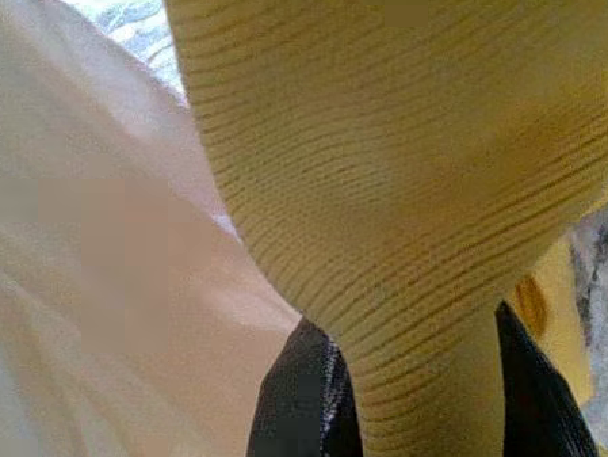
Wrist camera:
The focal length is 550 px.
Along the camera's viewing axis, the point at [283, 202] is 6 cm out.
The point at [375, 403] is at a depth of 6 cm.
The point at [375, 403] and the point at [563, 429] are 2 cm apart.
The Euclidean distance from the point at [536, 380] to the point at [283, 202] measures 4 cm.
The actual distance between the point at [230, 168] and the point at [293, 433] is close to 3 cm.
